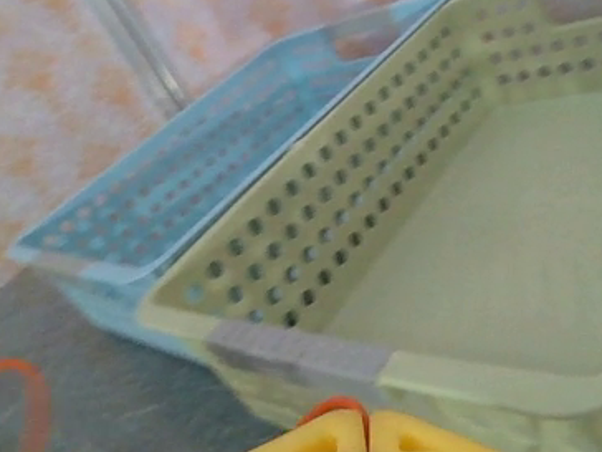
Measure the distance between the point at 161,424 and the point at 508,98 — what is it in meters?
0.294

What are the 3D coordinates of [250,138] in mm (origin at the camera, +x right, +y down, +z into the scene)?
(-42, -76, 560)

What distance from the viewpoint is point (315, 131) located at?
0.339 meters

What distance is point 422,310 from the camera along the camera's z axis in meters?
0.307

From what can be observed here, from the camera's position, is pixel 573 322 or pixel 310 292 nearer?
pixel 573 322

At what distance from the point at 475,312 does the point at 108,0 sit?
2.069 feet

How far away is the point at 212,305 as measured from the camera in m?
0.296

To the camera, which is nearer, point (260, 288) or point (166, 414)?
point (260, 288)

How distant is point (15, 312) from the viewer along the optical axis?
1.970ft

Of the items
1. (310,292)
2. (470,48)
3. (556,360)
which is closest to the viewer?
(556,360)

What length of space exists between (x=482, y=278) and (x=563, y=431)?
0.545ft

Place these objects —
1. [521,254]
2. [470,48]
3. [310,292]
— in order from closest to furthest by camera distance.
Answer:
1. [521,254]
2. [310,292]
3. [470,48]

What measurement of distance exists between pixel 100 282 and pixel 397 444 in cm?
26.3

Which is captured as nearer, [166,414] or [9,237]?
[166,414]

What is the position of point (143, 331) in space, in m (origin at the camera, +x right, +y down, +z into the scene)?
(-0.092, 0.062, 0.397)

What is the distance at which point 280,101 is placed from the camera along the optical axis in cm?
57.9

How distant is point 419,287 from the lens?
0.322 meters

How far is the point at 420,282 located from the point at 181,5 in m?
0.516

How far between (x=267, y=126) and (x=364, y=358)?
418mm

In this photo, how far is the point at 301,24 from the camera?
0.622 meters

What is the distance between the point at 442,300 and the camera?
0.305 metres

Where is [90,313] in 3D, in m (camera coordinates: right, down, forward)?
(-0.143, 0.060, 0.463)

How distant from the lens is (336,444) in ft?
0.269
